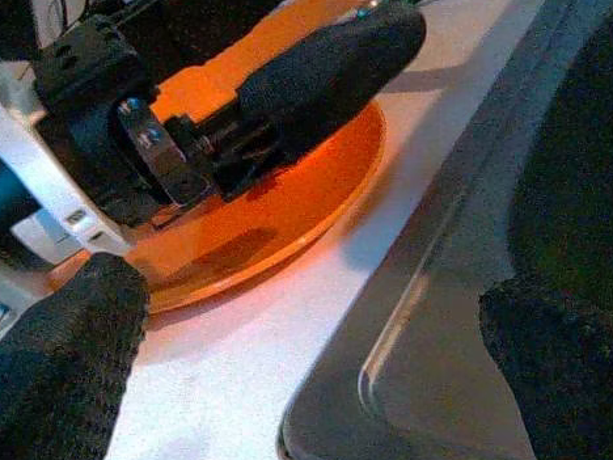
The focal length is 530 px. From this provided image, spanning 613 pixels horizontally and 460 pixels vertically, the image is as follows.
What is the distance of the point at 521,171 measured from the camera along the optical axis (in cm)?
22.9

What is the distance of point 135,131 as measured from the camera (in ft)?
0.481

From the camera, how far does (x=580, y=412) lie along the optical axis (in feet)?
0.240

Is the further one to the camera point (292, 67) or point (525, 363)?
point (292, 67)

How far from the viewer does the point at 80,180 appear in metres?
0.149

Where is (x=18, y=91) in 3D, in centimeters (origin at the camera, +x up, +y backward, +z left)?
(3.8, -14.1, 7.8)

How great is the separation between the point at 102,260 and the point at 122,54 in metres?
0.080

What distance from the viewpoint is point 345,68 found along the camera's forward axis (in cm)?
15.8

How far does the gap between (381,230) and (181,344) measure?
102mm

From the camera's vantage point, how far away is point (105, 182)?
15.5 cm

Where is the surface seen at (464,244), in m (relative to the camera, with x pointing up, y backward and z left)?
(-0.006, -0.202, -0.060)

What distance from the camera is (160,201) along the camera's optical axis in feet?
0.560

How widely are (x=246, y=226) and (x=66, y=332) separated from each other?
0.209 m

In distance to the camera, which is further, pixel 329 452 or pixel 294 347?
pixel 294 347

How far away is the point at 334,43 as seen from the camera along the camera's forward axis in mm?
157

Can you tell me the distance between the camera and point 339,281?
0.713 feet

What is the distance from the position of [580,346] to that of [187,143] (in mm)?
119

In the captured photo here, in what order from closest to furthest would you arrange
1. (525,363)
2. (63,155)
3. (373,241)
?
(525,363), (63,155), (373,241)

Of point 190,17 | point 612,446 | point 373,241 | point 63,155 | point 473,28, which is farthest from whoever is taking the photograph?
point 473,28

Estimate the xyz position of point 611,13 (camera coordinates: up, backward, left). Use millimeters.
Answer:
(128, -322, -180)

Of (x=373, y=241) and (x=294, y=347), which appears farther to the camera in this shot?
(x=373, y=241)

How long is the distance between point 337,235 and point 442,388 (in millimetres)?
104

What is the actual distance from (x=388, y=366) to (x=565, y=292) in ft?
0.291
